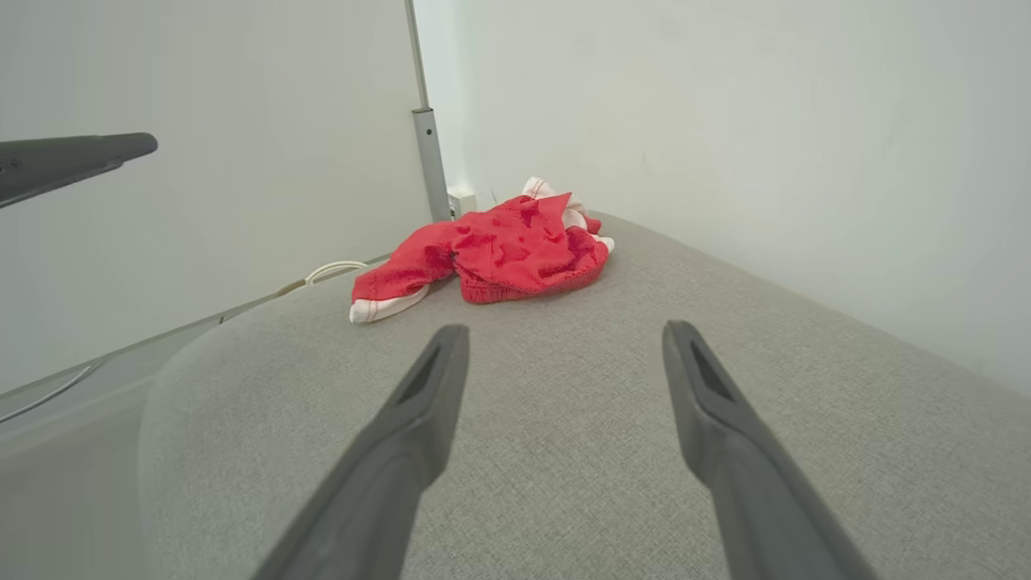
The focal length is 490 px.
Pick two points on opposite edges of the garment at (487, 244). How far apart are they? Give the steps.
True size ~ 21.6 cm
Edge pixels: (384, 263), (601, 225)
Size in the image = sqrt((601 - 384)**2 + (263 - 225)**2) = 220 px
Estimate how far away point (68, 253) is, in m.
0.724
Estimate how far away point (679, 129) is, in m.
0.649
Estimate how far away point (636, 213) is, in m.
0.763
